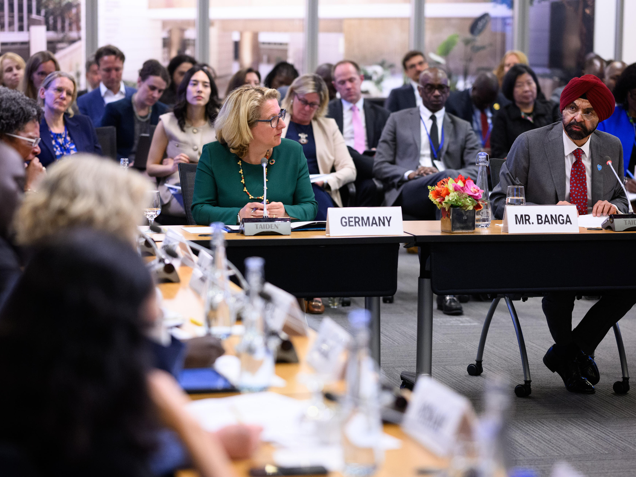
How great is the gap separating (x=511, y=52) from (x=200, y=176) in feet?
25.5

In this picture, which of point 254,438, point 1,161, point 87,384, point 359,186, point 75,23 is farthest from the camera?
point 75,23

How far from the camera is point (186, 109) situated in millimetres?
10186

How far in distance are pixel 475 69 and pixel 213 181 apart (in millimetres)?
10515

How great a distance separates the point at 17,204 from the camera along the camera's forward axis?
2.73 m

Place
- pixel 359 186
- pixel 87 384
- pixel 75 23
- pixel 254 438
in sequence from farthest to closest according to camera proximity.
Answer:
pixel 75 23
pixel 359 186
pixel 254 438
pixel 87 384

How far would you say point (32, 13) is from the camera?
15.0m

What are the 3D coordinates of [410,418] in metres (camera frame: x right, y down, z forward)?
(0.14, 0.27, 2.31)

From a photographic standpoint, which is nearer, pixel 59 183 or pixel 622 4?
pixel 59 183

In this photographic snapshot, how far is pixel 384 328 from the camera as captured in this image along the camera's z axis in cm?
890

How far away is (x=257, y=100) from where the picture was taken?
22.1 feet

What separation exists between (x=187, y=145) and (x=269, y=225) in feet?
14.3

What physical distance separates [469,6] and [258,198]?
10.6m

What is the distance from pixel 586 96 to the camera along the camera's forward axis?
701cm

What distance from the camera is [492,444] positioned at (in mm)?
1652

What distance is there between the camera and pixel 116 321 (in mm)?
1724

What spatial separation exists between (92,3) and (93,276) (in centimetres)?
1386

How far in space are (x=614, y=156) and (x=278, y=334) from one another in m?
4.51

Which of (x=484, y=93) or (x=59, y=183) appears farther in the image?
(x=484, y=93)

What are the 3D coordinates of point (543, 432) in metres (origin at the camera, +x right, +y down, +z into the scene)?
(0.84, 0.73, 5.72)

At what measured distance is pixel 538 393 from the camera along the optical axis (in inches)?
263

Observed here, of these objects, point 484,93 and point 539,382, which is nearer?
point 539,382

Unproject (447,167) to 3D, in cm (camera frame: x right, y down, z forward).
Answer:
(91, -50, 1078)
